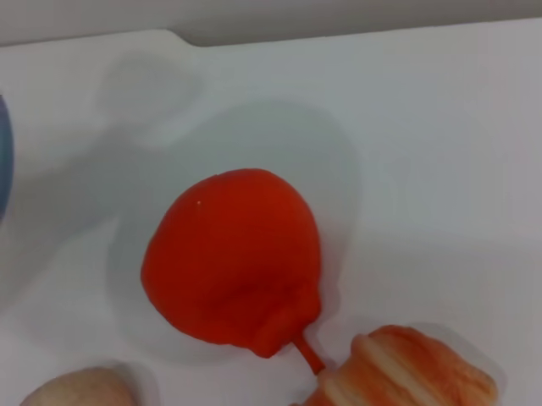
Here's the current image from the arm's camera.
is pixel 129,79 nearer to camera compared to the red pepper-like toy at pixel 233,263 Nope.
Taking the bread at pixel 414,373 as the closer one, how much farther is pixel 21,365? In centimetres, please. 11.6 cm behind.
Tell me the distance from the viewpoint to pixel 339,45. In centimetres, please. It's about 32.6 cm away.
